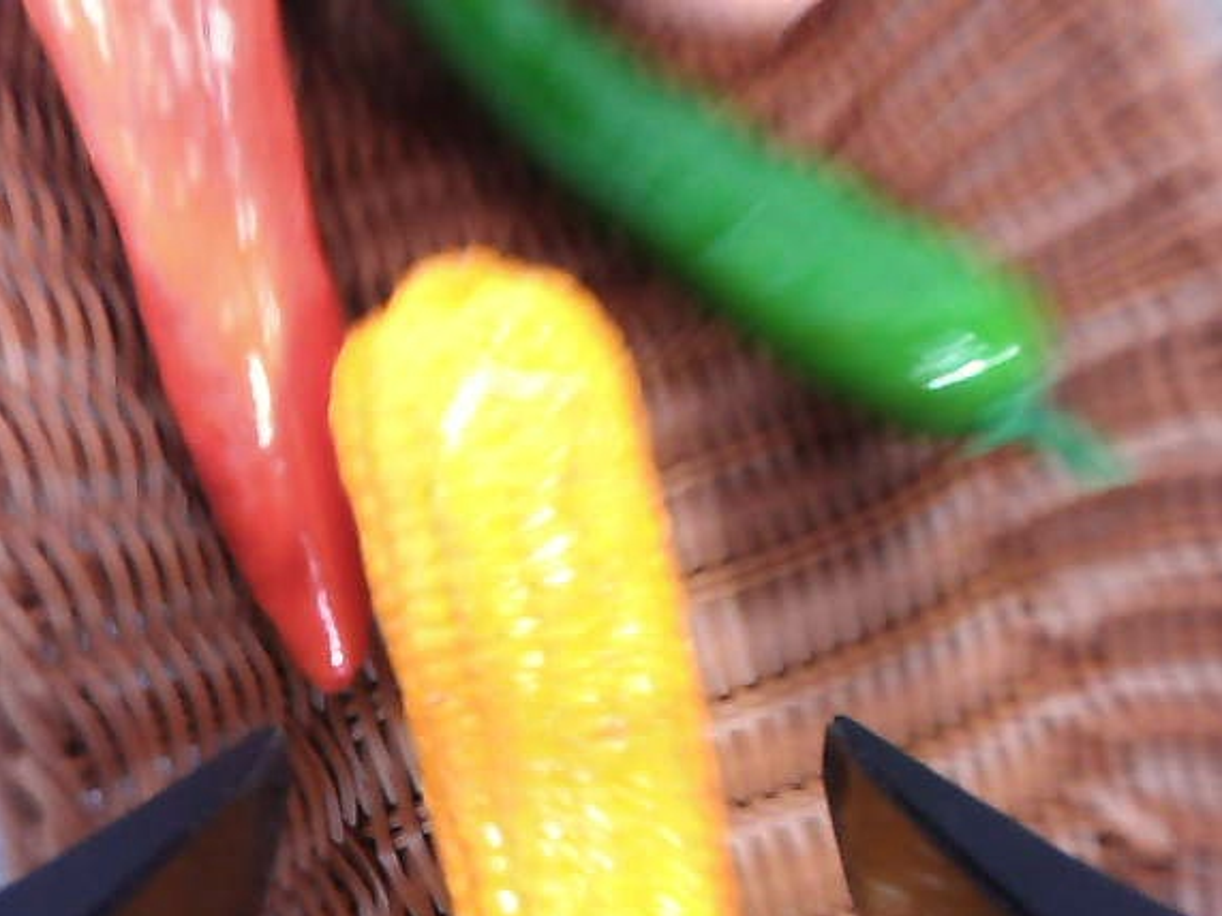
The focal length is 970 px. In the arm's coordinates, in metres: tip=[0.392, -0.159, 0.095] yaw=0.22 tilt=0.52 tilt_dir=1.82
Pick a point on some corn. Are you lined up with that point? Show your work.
Corn: at (533, 664)
Where the gripper would land: (568, 740)
Gap right in the image ≈ -0.005 m
Gap up in the image ≈ 0.010 m
Image right, in the arm's axes = (cos(yaw), sin(yaw)) = (cos(0.22), sin(0.22)) = (0.976, 0.218)
Image up, in the arm's axes = (-sin(yaw), cos(yaw)) = (-0.218, 0.976)
Move = gap right × image right + gap up × image up = -0.005 × (0.976, 0.218) + 0.010 × (-0.218, 0.976) = (-0.007, 0.009) m
New position = tip + move = (0.392, -0.159) + (-0.007, 0.009) = (0.385, -0.150) m
Length of the move = √((-0.007)² + 0.009²) = 0.011 m
Lined up (within 0.02 m)? 0.011 < 0.02, so yes
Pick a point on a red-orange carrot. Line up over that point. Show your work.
Red-orange carrot: at (221, 279)
Where the gripper would land: (568, 740)
Gap right in the image ≈ -0.057 m
Gap up in the image ≈ 0.072 m
Image right, in the arm's axes = (cos(yaw), sin(yaw)) = (cos(0.22), sin(0.22)) = (0.976, 0.218)
Image up, in the arm's axes = (-sin(yaw), cos(yaw)) = (-0.218, 0.976)
Move = gap right × image right + gap up × image up = -0.057 × (0.976, 0.218) + 0.072 × (-0.218, 0.976) = (-0.071, 0.058) m
New position = tip + move = (0.392, -0.159) + (-0.071, 0.058) = (0.321, -0.101) m
Length of the move = √((-0.071)² + 0.058²) = 0.092 m
Lined up before the move (within 0.02 m)? 0.092 ≥ 0.02, so no
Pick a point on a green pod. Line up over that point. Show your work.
Green pod: at (782, 236)
Where the gripper would land: (568, 740)
Gap right in the image ≈ 0.037 m
Gap up in the image ≈ 0.083 m
Image right, in the arm's axes = (cos(yaw), sin(yaw)) = (cos(0.22), sin(0.22)) = (0.976, 0.218)
Image up, in the arm's axes = (-sin(yaw), cos(yaw)) = (-0.218, 0.976)
Move = gap right × image right + gap up × image up = 0.037 × (0.976, 0.218) + 0.083 × (-0.218, 0.976) = (0.018, 0.089) m
New position = tip + move = (0.392, -0.159) + (0.018, 0.089) = (0.410, -0.070) m
Length of the move = √(0.018² + 0.089²) = 0.091 m
Lined up before the move (within 0.02 m)? 0.091 ≥ 0.02, so no
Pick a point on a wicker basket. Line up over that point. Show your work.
Wicker basket: at (887, 640)
Where the gripper would land: (568, 740)
Gap right in the image ≈ 0.060 m
Gap up in the image ≈ 0.015 m
Image right, in the arm's axes = (cos(yaw), sin(yaw)) = (cos(0.22), sin(0.22)) = (0.976, 0.218)
Image up, in the arm's axes = (-sin(yaw), cos(yaw)) = (-0.218, 0.976)
Move = gap right × image right + gap up × image up = 0.060 × (0.976, 0.218) + 0.015 × (-0.218, 0.976) = (0.055, 0.028) m
New position = tip + move = (0.392, -0.159) + (0.055, 0.028) = (0.447, -0.131) m
Length of the move = √(0.055² + 0.028²) = 0.062 m
Lined up before the move (within 0.02 m)? 0.062 ≥ 0.02, so no
